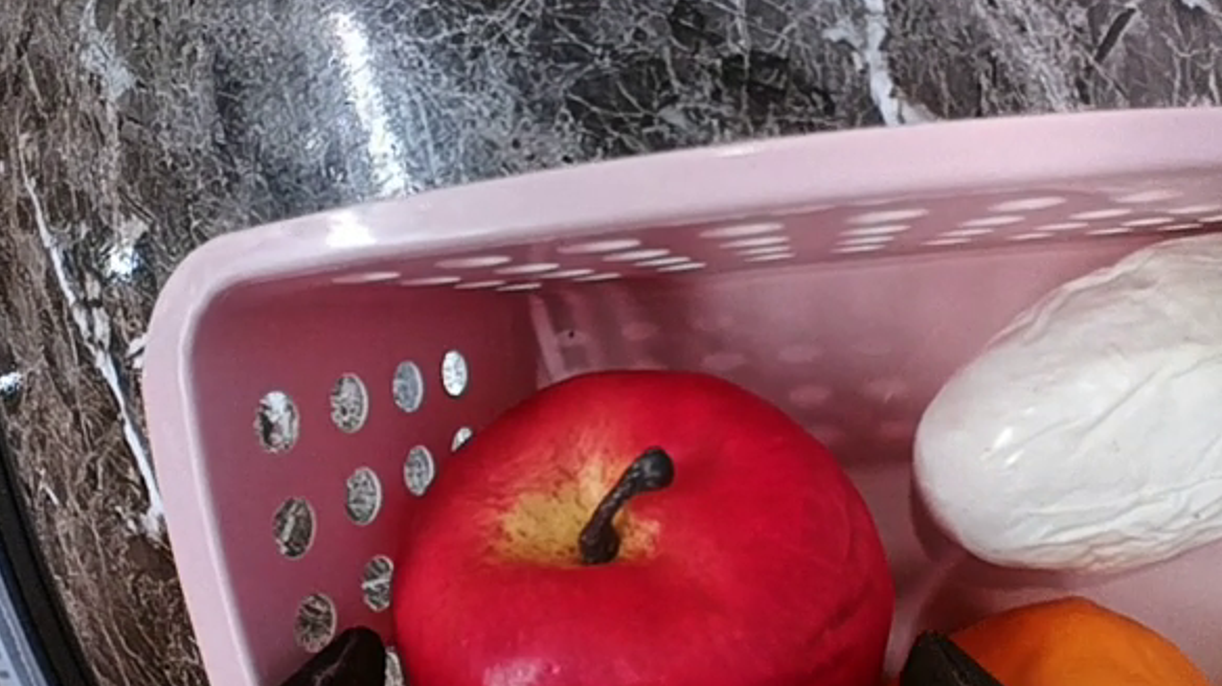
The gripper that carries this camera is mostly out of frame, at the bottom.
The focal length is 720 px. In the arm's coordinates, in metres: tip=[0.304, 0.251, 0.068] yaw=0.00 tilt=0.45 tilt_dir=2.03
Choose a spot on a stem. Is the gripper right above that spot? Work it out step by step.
Stem: at (649, 473)
Going straight down, the gripper lands at: (644, 677)
Offset right in the image: about 0.002 m
Offset up in the image: about 0.032 m
Image right, in the arm's axes = (cos(yaw), sin(yaw)) = (cos(0.00), sin(0.00)) = (1.000, 0.000)
Image up, in the arm's axes = (-sin(yaw), cos(yaw)) = (0.000, 1.000)
Move = offset right * image right + offset up * image up = 0.002 * (1.000, 0.000) + 0.032 * (0.000, 1.000) = (0.002, 0.032) m
Goal = tip + move = (0.304, 0.251) + (0.002, 0.032) = (0.306, 0.283) m
Length of the move = sqrt(0.002^2 + 0.032^2) = 0.032 m
Lined up (within 0.02 m)? 0.032 >= 0.02, so no
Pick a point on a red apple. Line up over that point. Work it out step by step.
Red apple: at (668, 647)
Going straight down, the gripper lands at: (644, 677)
Offset right in the image: about 0.007 m
Offset up in the image: about 0.014 m
Image right, in the arm's axes = (cos(yaw), sin(yaw)) = (cos(0.00), sin(0.00)) = (1.000, 0.000)
Image up, in the arm's axes = (-sin(yaw), cos(yaw)) = (0.000, 1.000)
Move = offset right * image right + offset up * image up = 0.007 * (1.000, 0.000) + 0.014 * (0.000, 1.000) = (0.007, 0.014) m
Goal = tip + move = (0.304, 0.251) + (0.007, 0.014) = (0.311, 0.265) m
Length of the move = sqrt(0.007^2 + 0.014^2) = 0.016 m
Lined up already (within 0.02 m)? 0.016 < 0.02, so yes
